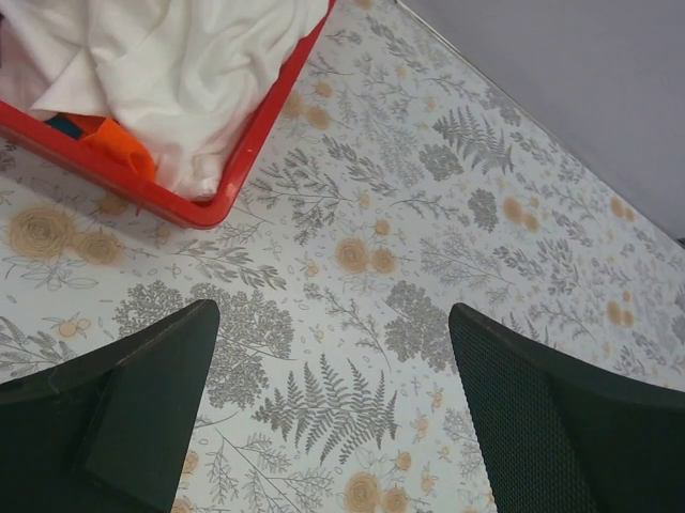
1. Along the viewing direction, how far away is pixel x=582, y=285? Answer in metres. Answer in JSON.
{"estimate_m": 0.646}
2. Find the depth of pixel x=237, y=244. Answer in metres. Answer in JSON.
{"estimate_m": 0.394}
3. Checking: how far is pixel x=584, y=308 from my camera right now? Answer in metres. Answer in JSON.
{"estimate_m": 0.637}
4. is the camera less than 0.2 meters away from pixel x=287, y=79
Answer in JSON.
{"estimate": false}
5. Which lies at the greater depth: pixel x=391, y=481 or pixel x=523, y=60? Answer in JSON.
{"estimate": "pixel x=523, y=60"}
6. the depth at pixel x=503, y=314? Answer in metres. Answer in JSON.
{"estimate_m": 0.548}
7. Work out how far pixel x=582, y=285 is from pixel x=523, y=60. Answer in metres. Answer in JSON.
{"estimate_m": 0.354}
